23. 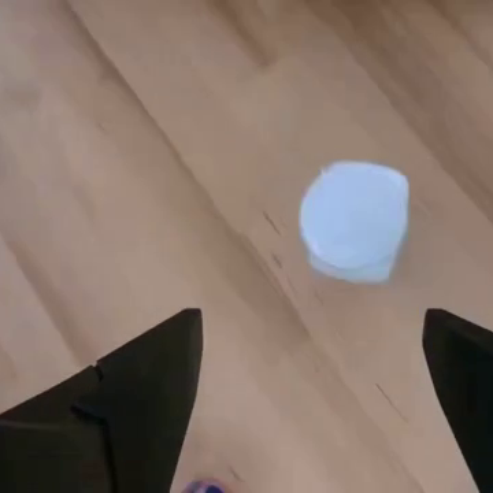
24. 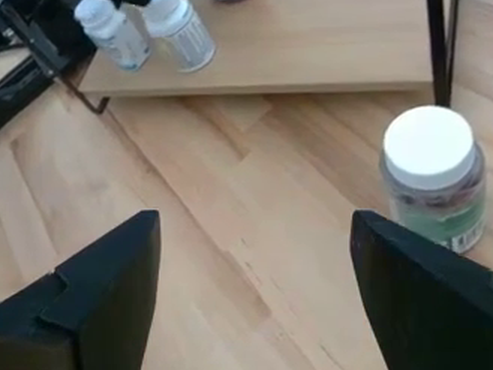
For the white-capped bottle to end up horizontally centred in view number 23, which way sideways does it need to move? left
